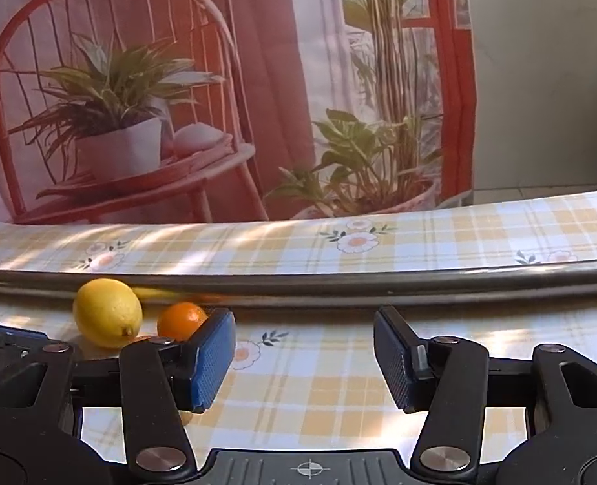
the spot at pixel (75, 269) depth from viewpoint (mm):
493
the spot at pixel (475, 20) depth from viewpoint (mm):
1163
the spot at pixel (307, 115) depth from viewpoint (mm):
846
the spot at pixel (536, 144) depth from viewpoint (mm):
1311
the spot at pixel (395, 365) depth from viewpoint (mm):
114
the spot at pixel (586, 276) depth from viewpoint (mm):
317
